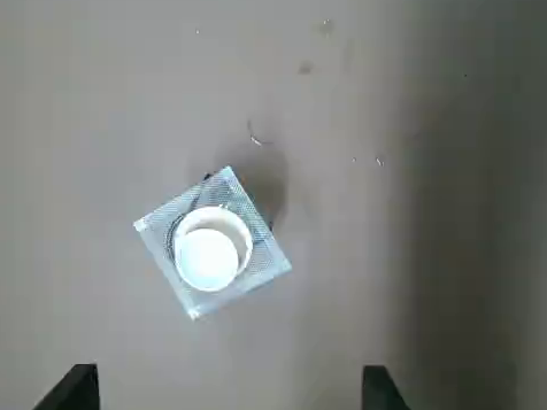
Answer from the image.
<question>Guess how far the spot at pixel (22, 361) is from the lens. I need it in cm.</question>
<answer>66.1 cm</answer>
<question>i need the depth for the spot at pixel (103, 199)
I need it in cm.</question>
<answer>61.0 cm</answer>
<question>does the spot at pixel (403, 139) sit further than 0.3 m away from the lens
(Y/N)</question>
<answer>Y</answer>
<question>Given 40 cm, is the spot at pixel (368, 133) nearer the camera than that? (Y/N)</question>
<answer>N</answer>
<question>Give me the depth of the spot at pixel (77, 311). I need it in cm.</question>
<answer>64.1 cm</answer>
